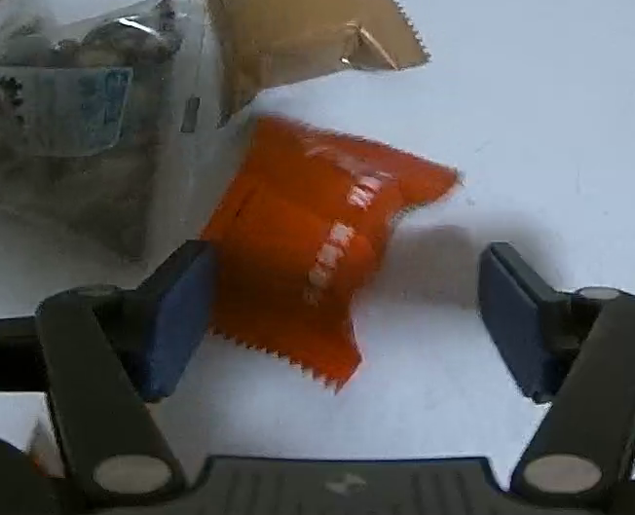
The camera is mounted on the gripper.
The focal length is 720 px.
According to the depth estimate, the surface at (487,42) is 0.214 meters from the camera.
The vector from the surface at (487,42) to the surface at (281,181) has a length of 0.090 meters.
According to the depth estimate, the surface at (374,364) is 0.177 meters from the camera.
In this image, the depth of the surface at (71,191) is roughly 0.198 meters.
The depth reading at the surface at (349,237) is 0.161 meters.
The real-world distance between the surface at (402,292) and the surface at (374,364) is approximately 0.020 meters.
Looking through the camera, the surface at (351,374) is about 0.170 meters away.
